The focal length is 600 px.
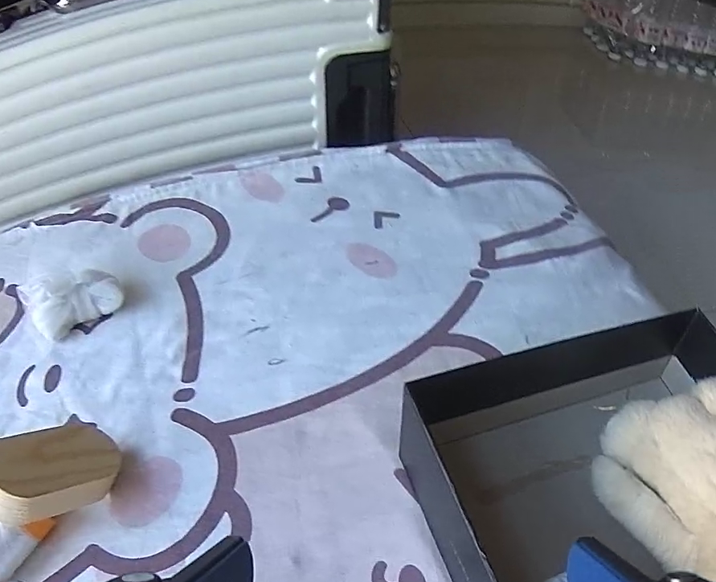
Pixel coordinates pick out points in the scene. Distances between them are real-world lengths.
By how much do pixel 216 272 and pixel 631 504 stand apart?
337mm

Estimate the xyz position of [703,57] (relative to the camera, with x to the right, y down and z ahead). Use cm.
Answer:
(82.3, -62.6, 123.8)

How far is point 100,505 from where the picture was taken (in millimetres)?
319

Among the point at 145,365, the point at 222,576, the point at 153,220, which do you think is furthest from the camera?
the point at 153,220

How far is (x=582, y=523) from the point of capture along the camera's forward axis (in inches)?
11.71

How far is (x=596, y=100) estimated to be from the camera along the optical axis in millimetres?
1097

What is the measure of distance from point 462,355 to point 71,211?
0.382 metres

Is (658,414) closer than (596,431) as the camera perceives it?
Yes

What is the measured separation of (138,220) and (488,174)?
31.9 cm

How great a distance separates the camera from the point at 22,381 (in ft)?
1.282

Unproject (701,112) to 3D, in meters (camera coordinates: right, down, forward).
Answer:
(0.719, -0.423, 1.112)

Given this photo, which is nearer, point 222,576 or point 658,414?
point 222,576

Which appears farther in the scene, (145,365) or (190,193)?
(190,193)

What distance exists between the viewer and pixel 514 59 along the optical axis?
1228 millimetres

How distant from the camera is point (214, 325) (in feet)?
1.375

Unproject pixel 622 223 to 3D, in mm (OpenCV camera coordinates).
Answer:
(369, -108, 793)

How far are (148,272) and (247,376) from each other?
0.145 meters

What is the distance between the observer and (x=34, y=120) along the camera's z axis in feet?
1.523

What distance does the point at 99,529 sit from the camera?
0.307 metres

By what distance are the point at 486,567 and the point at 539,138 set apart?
2.847 ft

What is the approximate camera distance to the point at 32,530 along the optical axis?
11.22 inches

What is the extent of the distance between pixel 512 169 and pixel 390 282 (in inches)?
7.93

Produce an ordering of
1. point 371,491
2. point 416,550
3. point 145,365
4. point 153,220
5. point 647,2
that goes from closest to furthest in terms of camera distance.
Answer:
point 416,550
point 371,491
point 145,365
point 153,220
point 647,2
